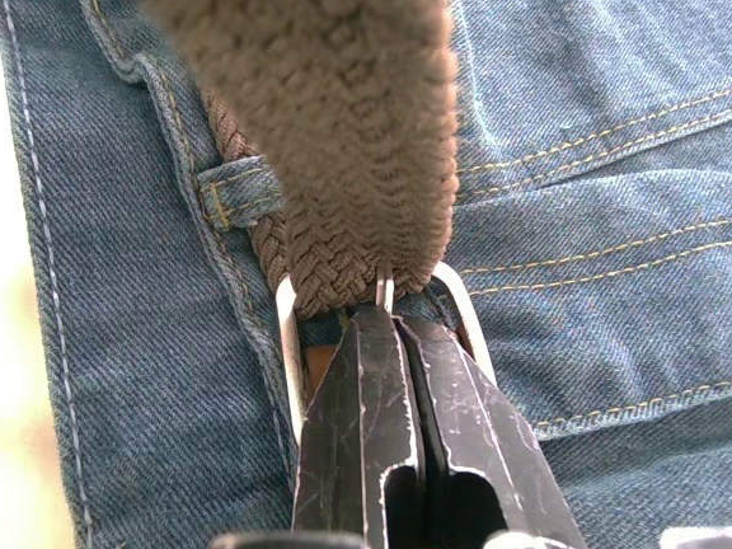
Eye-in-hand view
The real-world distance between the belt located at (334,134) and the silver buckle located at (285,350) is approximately 5cm.
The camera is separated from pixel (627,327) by 11cm.
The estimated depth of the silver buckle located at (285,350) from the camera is 10cm.
